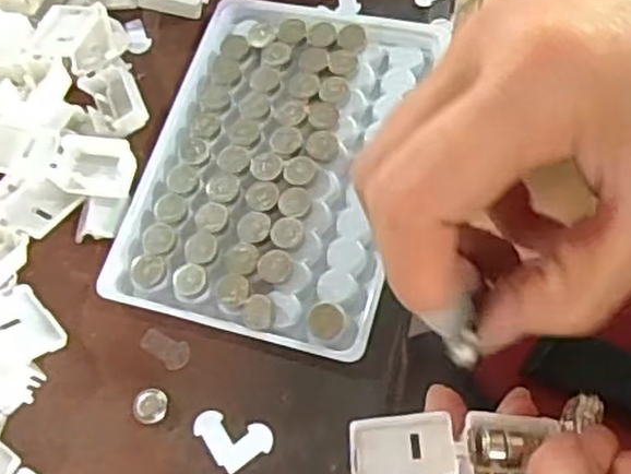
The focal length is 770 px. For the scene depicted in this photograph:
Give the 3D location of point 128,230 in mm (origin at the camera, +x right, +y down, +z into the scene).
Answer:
(-66, -2, 275)

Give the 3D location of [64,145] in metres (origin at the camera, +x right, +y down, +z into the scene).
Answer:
(-0.090, -0.033, 0.278)

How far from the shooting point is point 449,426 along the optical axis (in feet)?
0.675

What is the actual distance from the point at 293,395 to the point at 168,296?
2.21 inches

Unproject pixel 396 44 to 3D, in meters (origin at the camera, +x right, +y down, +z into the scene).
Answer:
(0.031, -0.073, 0.291)

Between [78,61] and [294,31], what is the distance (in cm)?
8.5

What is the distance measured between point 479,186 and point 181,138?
0.517 feet

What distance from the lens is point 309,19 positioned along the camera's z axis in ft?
0.964

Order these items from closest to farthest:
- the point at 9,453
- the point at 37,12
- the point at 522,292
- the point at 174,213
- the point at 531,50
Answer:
the point at 531,50 → the point at 522,292 → the point at 9,453 → the point at 174,213 → the point at 37,12

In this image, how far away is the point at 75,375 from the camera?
260 millimetres

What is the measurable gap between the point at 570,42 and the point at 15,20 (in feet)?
0.728

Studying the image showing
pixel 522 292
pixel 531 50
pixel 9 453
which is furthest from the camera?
pixel 9 453

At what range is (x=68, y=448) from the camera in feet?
0.825

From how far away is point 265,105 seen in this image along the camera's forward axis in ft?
0.925

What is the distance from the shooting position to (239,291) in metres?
0.255

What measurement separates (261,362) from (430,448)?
0.071 metres

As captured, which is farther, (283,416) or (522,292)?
(283,416)

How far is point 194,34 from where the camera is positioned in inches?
12.28

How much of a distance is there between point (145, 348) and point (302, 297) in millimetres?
55

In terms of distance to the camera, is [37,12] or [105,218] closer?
[105,218]

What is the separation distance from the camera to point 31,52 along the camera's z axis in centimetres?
29.0

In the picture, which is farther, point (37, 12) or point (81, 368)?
point (37, 12)

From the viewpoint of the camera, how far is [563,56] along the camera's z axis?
15.6cm
